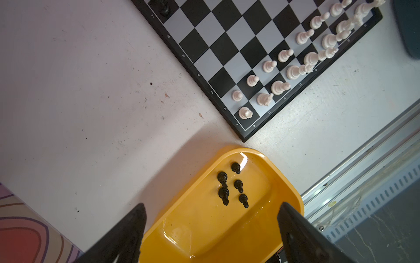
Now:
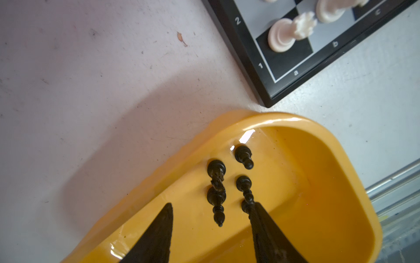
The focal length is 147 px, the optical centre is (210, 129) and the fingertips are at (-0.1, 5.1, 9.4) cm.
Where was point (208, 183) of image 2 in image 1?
[218, 185]
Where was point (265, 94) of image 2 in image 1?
[241, 136]
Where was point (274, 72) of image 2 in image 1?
[243, 126]
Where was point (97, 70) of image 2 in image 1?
[163, 132]
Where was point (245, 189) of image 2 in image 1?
[239, 186]
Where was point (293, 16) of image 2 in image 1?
[248, 104]
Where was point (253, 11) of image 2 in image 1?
[230, 105]
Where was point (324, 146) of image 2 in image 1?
[267, 164]
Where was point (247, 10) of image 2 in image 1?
[228, 104]
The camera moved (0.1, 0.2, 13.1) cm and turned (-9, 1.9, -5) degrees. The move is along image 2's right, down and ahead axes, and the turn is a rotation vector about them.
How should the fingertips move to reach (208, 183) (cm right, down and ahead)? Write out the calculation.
Match in image 1: (218, 185)
Lens distortion: small, but non-square pixels can throw off triangulation
Depth ≈ 15.1 cm
Right of the camera ≈ -0.2 cm
Down from the camera ≈ 5.2 cm
From the fingertips = (right, down, depth) − fingertips = (-0.2, 5.2, 15.1) − (-0.1, 5.1, 9.4) = (-0.1, 0.1, 5.7) cm
If I closed now, would that point be between the fingertips? no
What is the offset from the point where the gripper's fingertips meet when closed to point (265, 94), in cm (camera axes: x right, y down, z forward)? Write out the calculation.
Match in image 1: (241, 136)
Lens distortion: small
Corrected for the turn = (241, 136) rotated by (9, -1.9, 5) degrees = (236, 115)
Parallax in x = 236 − 265 = -29 px
Pixels from centre = 236 − 210 = 26 px
Depth = (focal length × move right − pixels from centre × move ahead) / parallax = (147 × 0.1 − 26 × 13.1) / (-29) = (14.7 − 340.6) / (-29) = -325.9 / (-29) = 11.2 cm
Right of the camera ≈ 4.2 cm
Down from the camera ≈ -2.5 cm
From the fingertips = (right, down, depth) − fingertips = (4.2, -2.5, 11.2) − (-0.1, 5.1, 9.4) = (4.3, -7.6, 1.8) cm
If I closed now, would that point be between the fingertips? no
